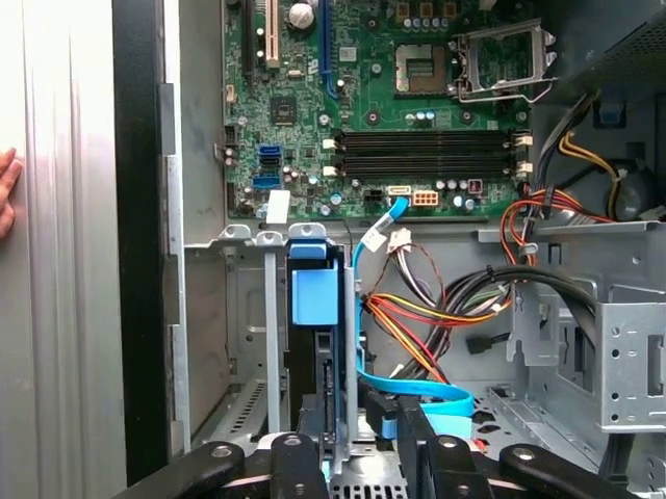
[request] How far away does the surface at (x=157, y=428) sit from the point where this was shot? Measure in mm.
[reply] 180 mm
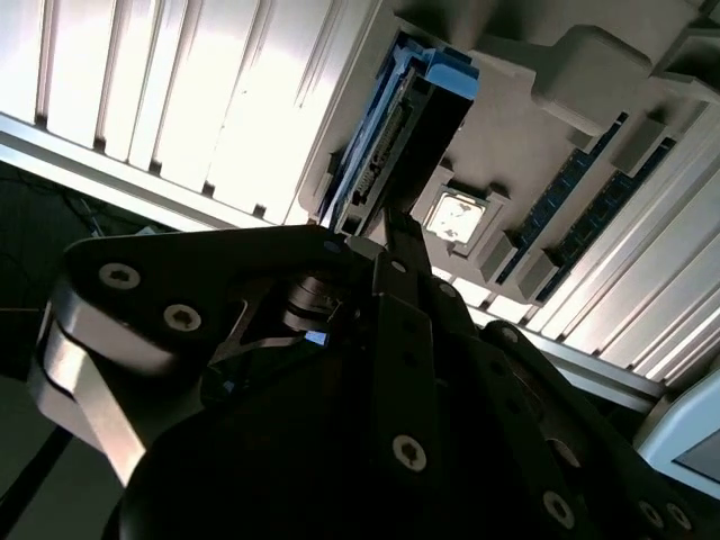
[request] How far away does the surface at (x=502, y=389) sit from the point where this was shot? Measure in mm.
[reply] 87 mm
